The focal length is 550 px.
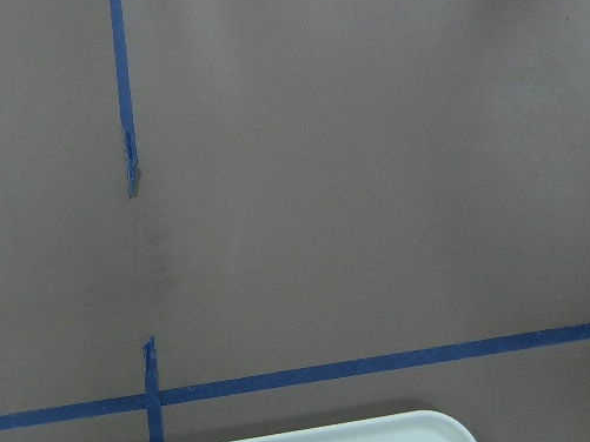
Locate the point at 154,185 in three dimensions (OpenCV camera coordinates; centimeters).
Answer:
(-10.5, -2.7, 40.5)

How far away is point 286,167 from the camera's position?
404 mm

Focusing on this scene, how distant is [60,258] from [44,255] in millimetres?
13

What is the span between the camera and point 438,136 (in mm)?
404

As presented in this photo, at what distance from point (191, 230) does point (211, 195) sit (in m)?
0.030

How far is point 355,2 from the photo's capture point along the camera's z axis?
1.424 feet

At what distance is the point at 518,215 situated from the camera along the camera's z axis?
387 millimetres

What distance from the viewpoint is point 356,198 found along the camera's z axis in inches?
15.57

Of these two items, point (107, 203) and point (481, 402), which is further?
point (107, 203)

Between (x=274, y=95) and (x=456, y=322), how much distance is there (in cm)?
20.9

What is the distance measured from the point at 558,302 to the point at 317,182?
179 mm

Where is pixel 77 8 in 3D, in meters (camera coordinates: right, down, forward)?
(-0.183, -0.178, 0.446)

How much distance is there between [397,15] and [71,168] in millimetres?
279

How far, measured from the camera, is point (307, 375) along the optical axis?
368mm

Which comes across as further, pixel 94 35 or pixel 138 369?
pixel 94 35

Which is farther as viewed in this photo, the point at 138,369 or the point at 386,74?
the point at 386,74

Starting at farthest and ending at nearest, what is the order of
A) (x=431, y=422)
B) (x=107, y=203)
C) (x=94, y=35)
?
(x=94, y=35)
(x=107, y=203)
(x=431, y=422)

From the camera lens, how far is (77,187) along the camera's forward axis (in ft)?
1.338

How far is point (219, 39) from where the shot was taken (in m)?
0.432

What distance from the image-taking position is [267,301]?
381 mm

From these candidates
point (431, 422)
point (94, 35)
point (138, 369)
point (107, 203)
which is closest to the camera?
point (431, 422)

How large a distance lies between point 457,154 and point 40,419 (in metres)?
0.346

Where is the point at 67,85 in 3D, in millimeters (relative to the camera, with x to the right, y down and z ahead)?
(-183, -109, 429)
